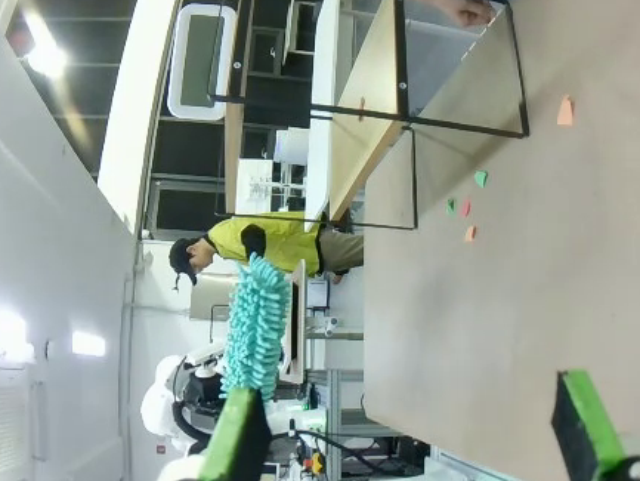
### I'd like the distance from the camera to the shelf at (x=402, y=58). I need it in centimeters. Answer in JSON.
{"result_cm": 57}

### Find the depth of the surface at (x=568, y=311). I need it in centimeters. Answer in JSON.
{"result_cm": 48}

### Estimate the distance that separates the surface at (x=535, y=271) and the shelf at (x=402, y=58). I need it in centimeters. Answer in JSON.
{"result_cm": 28}

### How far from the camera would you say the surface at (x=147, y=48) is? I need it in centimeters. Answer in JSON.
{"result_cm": 520}

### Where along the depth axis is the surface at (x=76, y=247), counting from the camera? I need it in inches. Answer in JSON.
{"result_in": 157}

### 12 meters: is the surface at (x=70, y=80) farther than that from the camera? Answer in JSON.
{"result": false}

